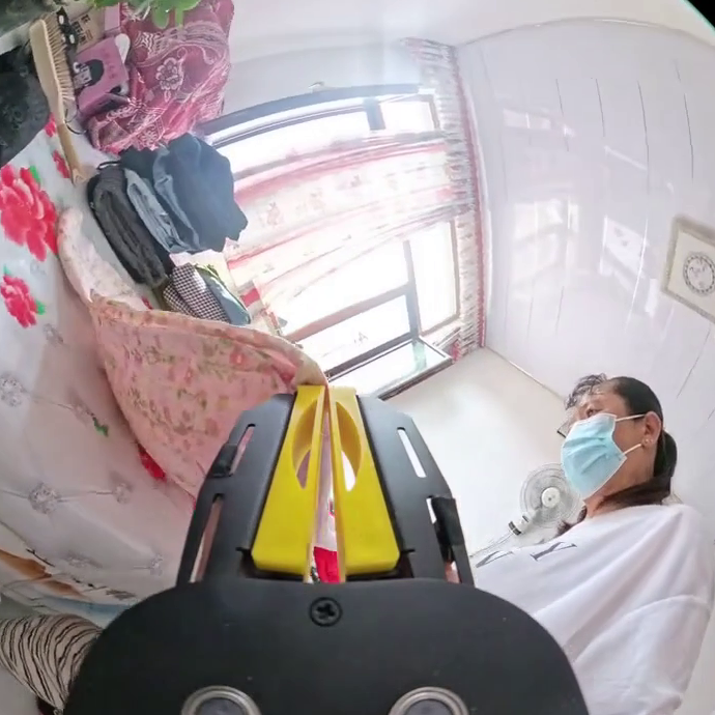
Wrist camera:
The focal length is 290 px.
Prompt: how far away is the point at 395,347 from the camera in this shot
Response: 3.140 m or so.

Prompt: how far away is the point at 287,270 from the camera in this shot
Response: 2.129 m or so.

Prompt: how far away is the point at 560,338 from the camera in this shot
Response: 2.382 m or so.

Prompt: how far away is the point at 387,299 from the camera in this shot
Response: 2.844 m or so.

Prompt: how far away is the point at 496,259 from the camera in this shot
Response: 2.674 m or so.

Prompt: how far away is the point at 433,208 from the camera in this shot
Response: 2.324 m or so.

